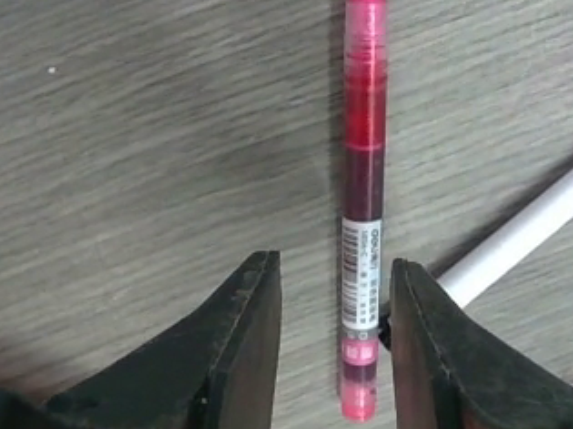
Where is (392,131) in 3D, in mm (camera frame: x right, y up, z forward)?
(26, 20, 170)

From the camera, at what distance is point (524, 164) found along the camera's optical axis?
17.4 centimetres

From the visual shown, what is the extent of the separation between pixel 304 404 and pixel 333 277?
0.040 m

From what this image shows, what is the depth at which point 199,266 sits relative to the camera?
180 millimetres

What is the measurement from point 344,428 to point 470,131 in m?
0.091

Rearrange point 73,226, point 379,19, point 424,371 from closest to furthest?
point 424,371 < point 379,19 < point 73,226

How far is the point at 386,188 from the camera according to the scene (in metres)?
0.175

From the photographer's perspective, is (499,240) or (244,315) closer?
(244,315)

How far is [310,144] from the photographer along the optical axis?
169 millimetres

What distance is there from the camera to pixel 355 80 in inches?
6.13

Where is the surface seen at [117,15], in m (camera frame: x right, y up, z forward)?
(-0.036, 0.043, 0.156)

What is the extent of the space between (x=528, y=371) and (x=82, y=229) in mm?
120

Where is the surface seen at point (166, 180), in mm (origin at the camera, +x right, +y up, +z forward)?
(-28, 8, 171)

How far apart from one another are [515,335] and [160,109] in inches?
4.41

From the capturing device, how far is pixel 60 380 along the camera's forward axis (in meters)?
0.191

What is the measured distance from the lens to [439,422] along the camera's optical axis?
7.5cm

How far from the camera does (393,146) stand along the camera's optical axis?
17.1 centimetres

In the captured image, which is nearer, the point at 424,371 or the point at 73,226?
the point at 424,371

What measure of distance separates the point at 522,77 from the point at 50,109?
0.109m

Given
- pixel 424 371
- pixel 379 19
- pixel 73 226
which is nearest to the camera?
pixel 424 371

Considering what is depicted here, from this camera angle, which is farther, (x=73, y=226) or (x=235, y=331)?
(x=73, y=226)

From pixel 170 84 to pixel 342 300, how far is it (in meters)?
0.069

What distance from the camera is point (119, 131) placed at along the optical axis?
166mm
